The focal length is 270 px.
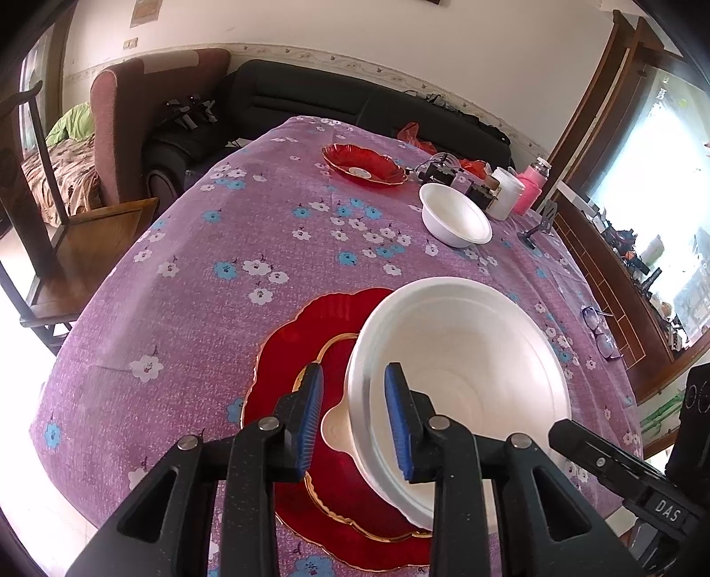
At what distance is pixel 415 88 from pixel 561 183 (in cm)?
107.9

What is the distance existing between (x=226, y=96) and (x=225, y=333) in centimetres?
171.2

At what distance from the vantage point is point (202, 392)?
159 mm

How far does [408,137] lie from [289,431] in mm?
1367

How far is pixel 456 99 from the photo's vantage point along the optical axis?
1.333 m

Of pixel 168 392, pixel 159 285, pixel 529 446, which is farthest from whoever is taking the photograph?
pixel 159 285

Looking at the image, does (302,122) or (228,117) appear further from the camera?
(228,117)

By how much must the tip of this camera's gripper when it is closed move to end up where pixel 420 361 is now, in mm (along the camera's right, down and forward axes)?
(42, 5, 33)

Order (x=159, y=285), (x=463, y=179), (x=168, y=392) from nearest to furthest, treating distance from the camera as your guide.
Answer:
(x=168, y=392) < (x=159, y=285) < (x=463, y=179)

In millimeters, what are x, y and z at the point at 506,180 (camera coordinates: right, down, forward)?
(342, -263, 497)

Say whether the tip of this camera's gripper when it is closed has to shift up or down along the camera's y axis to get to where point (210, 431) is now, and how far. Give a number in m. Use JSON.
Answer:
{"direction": "down", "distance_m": 0.052}

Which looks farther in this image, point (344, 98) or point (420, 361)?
point (344, 98)

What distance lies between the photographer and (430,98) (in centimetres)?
132.5

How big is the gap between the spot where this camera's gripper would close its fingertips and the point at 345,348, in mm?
67

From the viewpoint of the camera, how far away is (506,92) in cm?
121.1

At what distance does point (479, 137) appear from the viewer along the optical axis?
134.1 cm

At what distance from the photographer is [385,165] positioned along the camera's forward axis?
1.612ft

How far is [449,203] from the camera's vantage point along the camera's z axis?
0.427 m

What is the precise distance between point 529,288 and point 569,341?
12.5 centimetres

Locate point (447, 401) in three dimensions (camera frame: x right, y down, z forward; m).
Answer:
(0.061, 0.068, 0.163)

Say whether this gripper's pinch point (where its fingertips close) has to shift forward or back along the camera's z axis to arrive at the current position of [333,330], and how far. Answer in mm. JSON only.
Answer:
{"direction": "forward", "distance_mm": 66}

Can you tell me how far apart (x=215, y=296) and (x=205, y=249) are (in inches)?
2.38

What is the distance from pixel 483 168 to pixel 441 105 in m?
0.633

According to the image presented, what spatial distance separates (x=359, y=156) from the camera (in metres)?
0.491

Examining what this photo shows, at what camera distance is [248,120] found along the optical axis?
124.9 cm

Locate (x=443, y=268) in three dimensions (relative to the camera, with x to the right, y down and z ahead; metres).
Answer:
(0.121, -0.041, 0.356)

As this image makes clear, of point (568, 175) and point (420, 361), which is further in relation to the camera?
point (568, 175)
